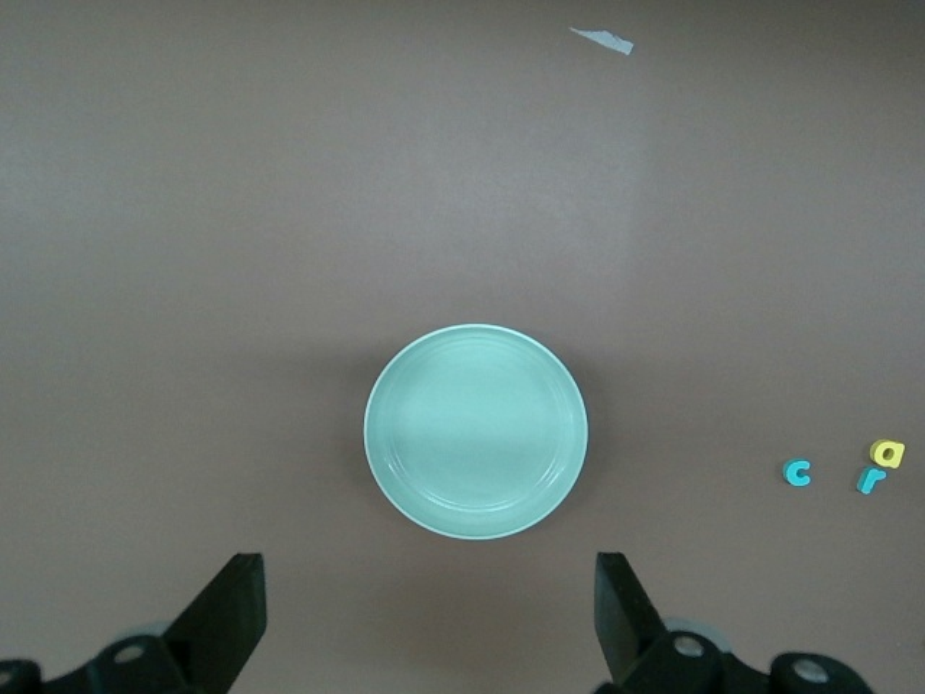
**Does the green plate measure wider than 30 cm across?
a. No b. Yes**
a

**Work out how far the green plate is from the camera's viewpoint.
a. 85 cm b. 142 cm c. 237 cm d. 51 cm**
d

